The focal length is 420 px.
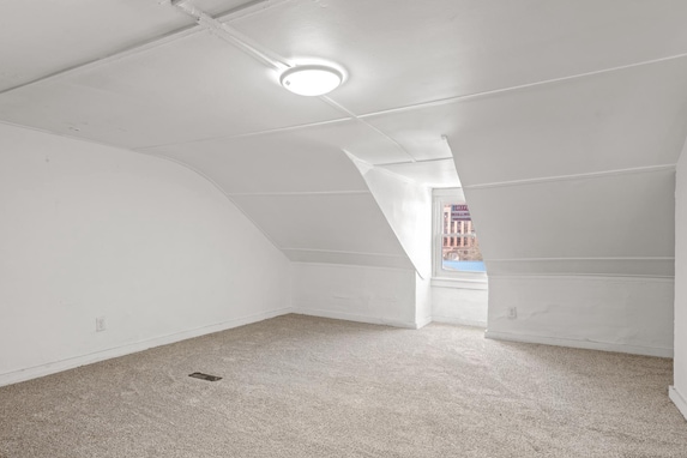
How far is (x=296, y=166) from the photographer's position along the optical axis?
4136mm

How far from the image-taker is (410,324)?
5.29 metres

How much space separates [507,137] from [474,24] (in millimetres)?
1543

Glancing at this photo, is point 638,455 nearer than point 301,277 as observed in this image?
Yes

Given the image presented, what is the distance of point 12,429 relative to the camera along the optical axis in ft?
7.91

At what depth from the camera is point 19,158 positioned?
10.7 feet

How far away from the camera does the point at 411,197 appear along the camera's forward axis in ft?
17.2

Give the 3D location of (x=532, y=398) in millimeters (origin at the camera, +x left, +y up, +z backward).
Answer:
(-1399, -1257, -3104)

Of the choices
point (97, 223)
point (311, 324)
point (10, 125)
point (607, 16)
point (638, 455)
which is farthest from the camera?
point (311, 324)

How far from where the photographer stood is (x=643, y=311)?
425cm

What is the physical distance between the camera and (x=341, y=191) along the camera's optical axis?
4452 millimetres

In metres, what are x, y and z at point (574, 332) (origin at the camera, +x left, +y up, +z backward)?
(-2.46, -1.11, -4.50)

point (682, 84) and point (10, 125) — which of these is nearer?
point (682, 84)

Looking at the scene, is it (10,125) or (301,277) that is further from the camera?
(301,277)

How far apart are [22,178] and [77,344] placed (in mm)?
1486

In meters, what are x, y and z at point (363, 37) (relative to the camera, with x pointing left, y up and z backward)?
(-0.09, 0.84, -1.85)

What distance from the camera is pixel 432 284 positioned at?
5.76m

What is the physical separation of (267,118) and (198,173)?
2111 mm

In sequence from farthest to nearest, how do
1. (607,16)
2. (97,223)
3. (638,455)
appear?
1. (97,223)
2. (638,455)
3. (607,16)

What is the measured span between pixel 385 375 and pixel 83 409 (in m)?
2.26

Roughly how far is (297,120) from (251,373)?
2.13m

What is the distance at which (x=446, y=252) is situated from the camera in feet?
19.1

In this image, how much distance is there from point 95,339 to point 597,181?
459 cm
